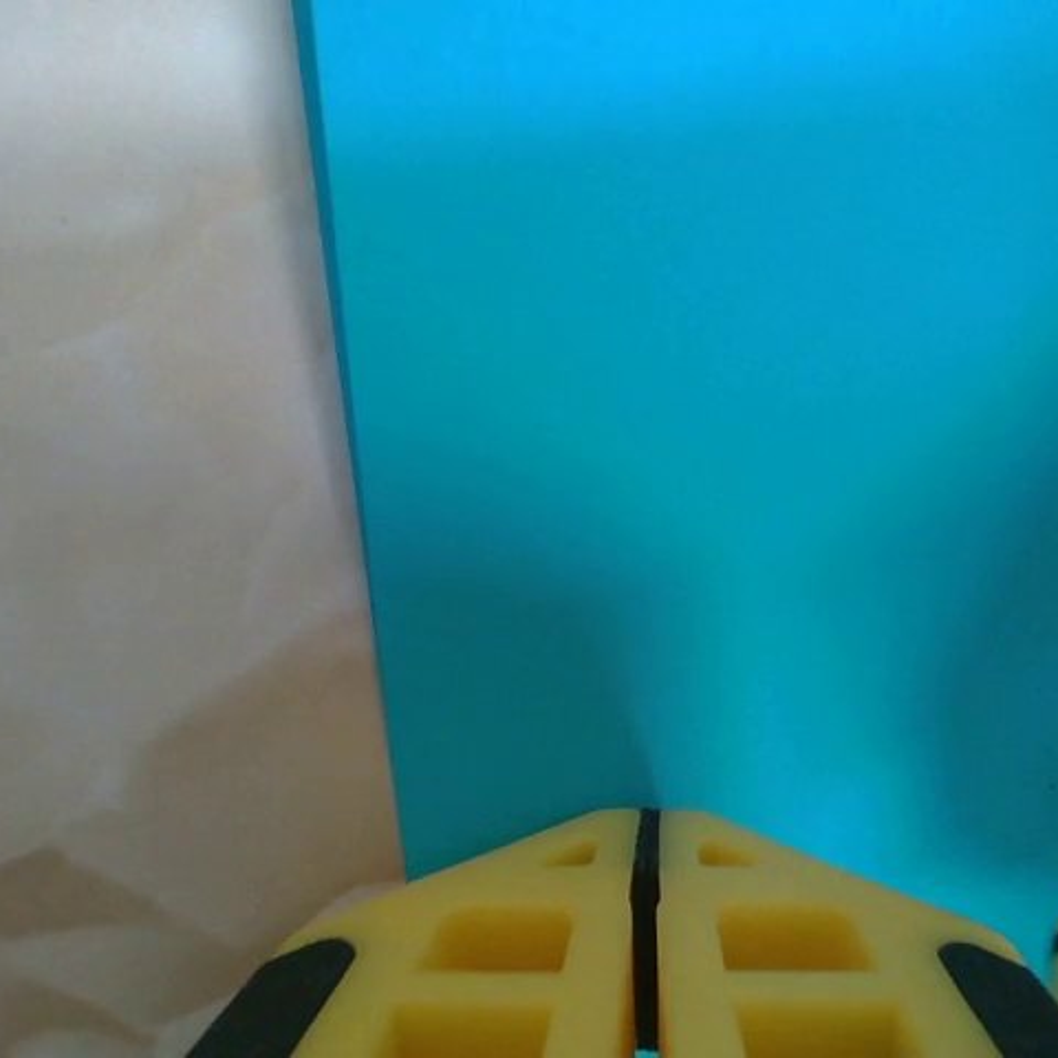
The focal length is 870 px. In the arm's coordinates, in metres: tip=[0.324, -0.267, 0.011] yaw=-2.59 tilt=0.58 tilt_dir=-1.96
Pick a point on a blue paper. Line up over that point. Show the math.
Blue paper: at (737, 298)
Where the gripper would land: (643, 851)
Offset right in the image ≈ 0.009 m
Offset up in the image ≈ 0.059 m
Image right, in the arm's axes = (cos(yaw), sin(yaw)) = (cos(-2.59), sin(-2.59)) = (-0.852, -0.524)
Image up, in the arm's axes = (-sin(yaw), cos(yaw)) = (0.524, -0.852)
Move = offset right * image right + offset up * image up = 0.009 * (-0.852, -0.524) + 0.059 * (0.524, -0.852) = (0.023, -0.055) m
New position = tip + move = (0.324, -0.267) + (0.023, -0.055) = (0.347, -0.322) m
Length of the move = sqrt(0.023^2 + (-0.055)^2) = 0.060 m
Already lined up (within 0.02 m)? 0.060 >= 0.02, so no
